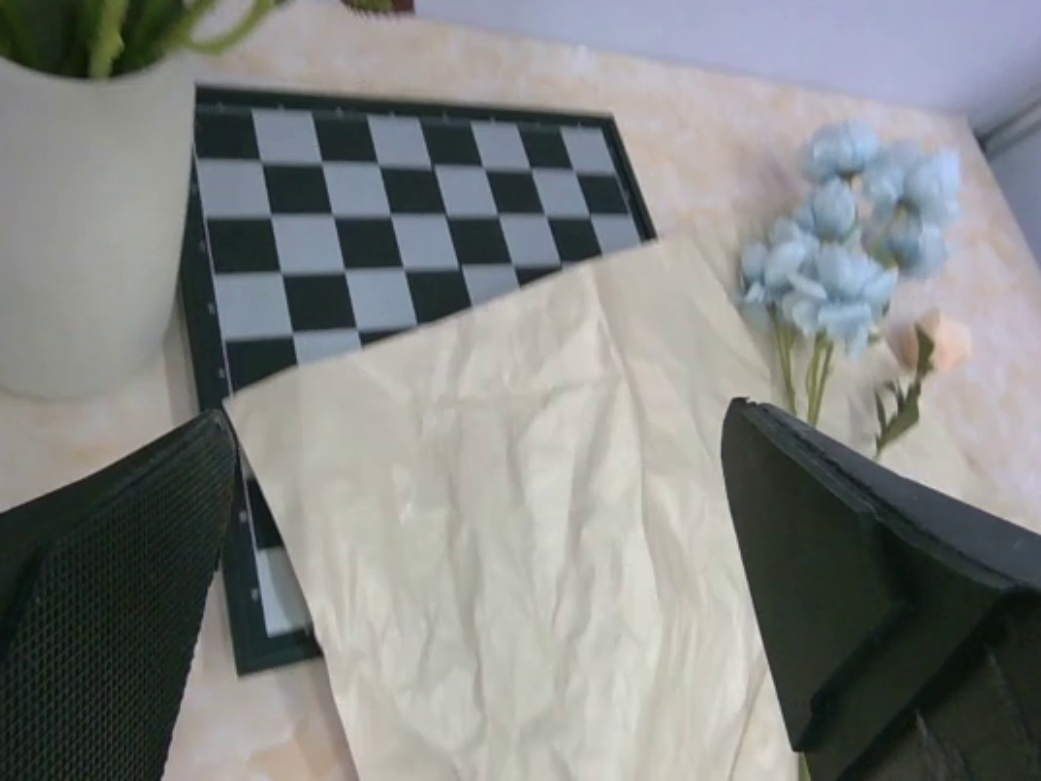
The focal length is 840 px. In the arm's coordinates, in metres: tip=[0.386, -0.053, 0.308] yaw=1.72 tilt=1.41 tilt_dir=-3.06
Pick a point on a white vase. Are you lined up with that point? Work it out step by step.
White vase: pixel (55, 152)
Where the gripper would land if lowered straight down: (242, 647)
Error right in the picture ≈ -0.098 m
Error up in the picture ≈ 0.106 m
Picture right, in the arm's axes = (cos(yaw), sin(yaw)) = (cos(1.72), sin(1.72)) = (-0.149, 0.989)
Picture up, in the arm's axes = (-sin(yaw), cos(yaw)) = (-0.989, -0.149)
Move = error right × picture right + error up × picture up = -0.098 × (-0.149, 0.989) + 0.106 × (-0.989, -0.149) = (-0.090, -0.113) m
New position = tip + move = (0.386, -0.053) + (-0.090, -0.113) = (0.296, -0.166) m
Distance to move = √((-0.090)² + (-0.113)²) = 0.144 m
Lined up (within 0.02 m)? 0.144 ≥ 0.02, so no
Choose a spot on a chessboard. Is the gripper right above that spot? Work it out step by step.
Chessboard: pixel (380, 210)
Where the gripper would land if lowered straight down: (242, 647)
Error right in the picture ≈ 0.042 m
Error up in the picture ≈ 0.245 m
Picture right, in the arm's axes = (cos(yaw), sin(yaw)) = (cos(1.72), sin(1.72)) = (-0.149, 0.989)
Picture up, in the arm's axes = (-sin(yaw), cos(yaw)) = (-0.989, -0.149)
Move = error right × picture right + error up × picture up = 0.042 × (-0.149, 0.989) + 0.245 × (-0.989, -0.149) = (-0.249, 0.005) m
New position = tip + move = (0.386, -0.053) + (-0.249, 0.005) = (0.137, -0.048) m
Distance to move = √((-0.249)² + 0.005²) = 0.249 m
Lined up (within 0.02 m)? 0.249 ≥ 0.02, so no
